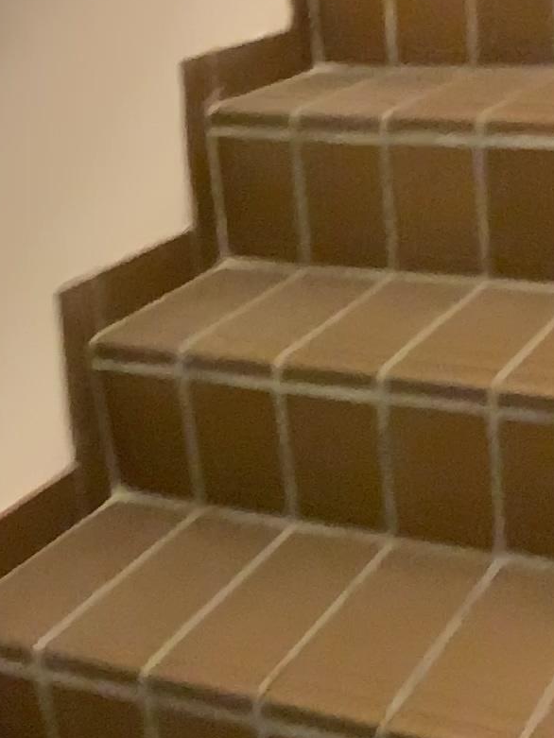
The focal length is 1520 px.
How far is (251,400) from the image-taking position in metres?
1.47

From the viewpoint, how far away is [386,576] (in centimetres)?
140

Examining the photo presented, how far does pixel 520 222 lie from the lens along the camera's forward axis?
1.59m

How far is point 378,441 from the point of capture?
1430 mm

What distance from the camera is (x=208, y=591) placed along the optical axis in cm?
139

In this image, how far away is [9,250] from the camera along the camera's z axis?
4.62ft

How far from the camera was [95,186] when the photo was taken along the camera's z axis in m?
1.53

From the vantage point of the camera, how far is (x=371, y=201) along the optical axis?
1658 millimetres
